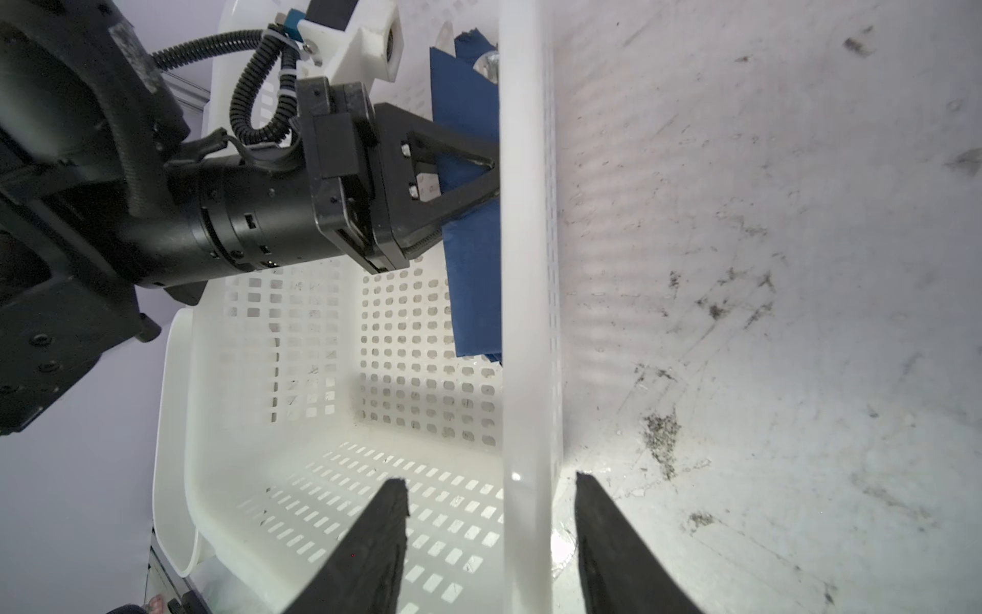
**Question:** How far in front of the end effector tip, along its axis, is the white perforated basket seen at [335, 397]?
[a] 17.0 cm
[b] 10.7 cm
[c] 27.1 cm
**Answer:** [a] 17.0 cm

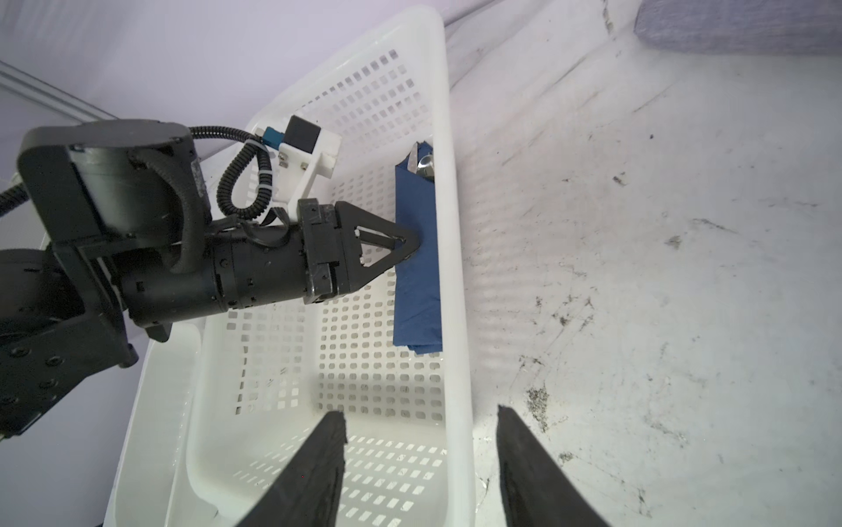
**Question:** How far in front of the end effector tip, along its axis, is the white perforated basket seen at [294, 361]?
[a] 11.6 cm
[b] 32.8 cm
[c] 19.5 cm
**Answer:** [c] 19.5 cm

